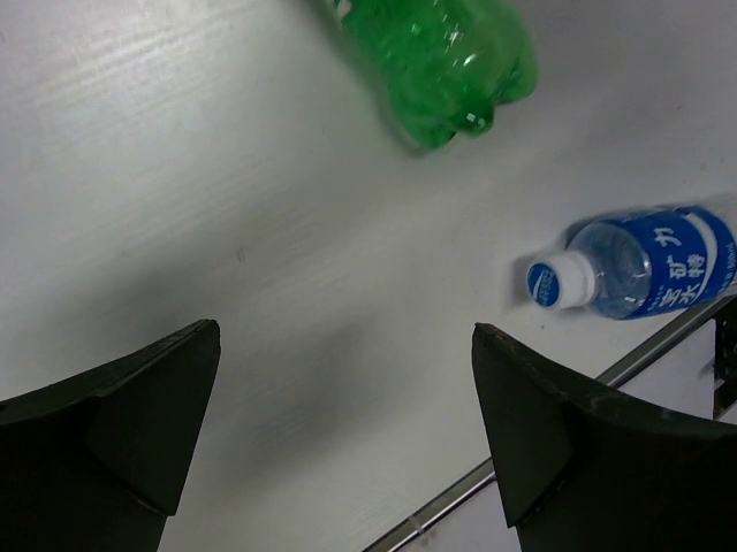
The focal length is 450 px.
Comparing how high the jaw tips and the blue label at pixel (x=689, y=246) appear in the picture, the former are lower.
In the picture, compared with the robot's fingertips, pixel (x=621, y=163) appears higher.
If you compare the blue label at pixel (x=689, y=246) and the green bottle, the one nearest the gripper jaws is the green bottle.
